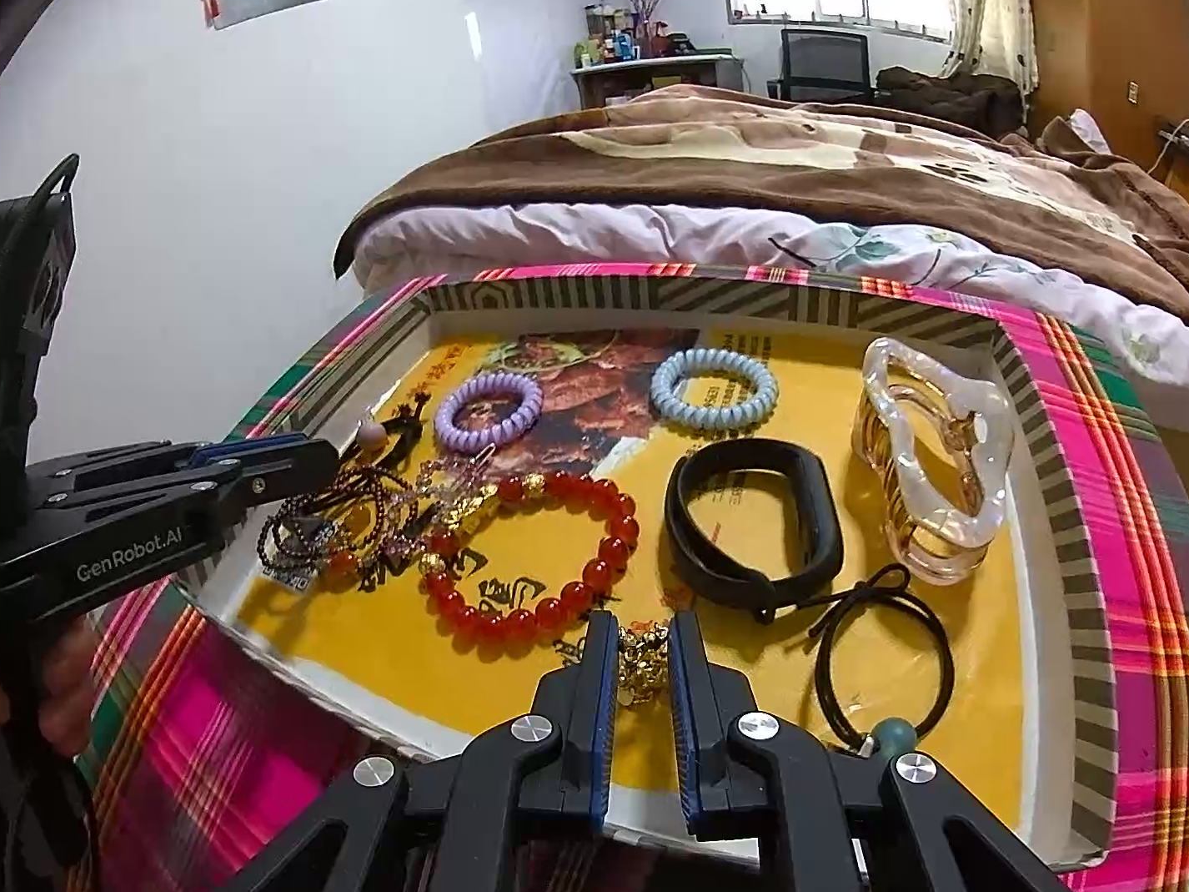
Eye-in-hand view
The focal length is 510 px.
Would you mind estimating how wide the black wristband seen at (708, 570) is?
5.1 centimeters.
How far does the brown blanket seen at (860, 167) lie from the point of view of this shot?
67.1 centimeters.
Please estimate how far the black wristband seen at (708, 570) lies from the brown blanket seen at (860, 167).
85.9 centimeters.
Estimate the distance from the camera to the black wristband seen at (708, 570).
14.5 centimeters.
